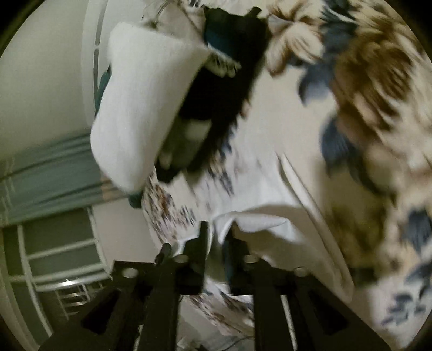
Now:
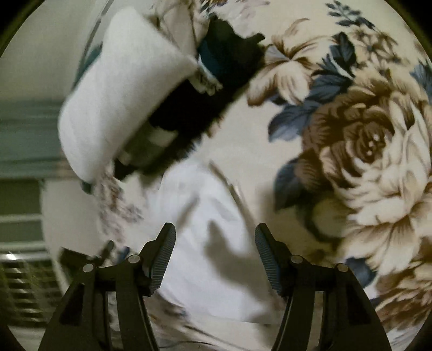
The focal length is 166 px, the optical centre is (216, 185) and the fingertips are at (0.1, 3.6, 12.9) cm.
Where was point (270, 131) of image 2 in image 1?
[301, 95]
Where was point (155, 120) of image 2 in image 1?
[185, 113]
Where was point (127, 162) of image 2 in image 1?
[168, 165]
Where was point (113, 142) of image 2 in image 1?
[150, 146]
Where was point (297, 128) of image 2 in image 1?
[326, 84]
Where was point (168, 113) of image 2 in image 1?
[196, 104]
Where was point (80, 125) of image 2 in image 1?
[113, 140]
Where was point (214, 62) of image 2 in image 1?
[224, 42]
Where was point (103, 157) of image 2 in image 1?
[143, 165]
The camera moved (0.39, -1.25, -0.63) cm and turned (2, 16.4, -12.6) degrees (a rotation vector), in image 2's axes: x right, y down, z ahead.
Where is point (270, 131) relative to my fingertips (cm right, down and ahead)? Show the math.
In image 1: (301, 95)
Lens distortion: too large to triangulate
Estimated depth: about 16.2 cm
Right of the camera: about 5.7 cm
Down from the camera: about -5.6 cm
Offset = (right, down, depth) - fingertips = (5.7, -5.6, 16.2) - (0.1, 3.6, 12.9) = (5.6, -9.2, 3.3) cm
Would closing now pinch that exact spot? no
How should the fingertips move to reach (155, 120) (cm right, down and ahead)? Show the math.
In image 1: (185, 113)
Lens distortion: too large to triangulate
Estimated depth: about 19.6 cm
Right of the camera: about -8.1 cm
Down from the camera: about -8.6 cm
Offset = (right, down, depth) - fingertips = (-8.1, -8.6, 19.6) - (0.1, 3.6, 12.9) = (-8.2, -12.2, 6.7) cm
Would closing now pinch that exact spot? no
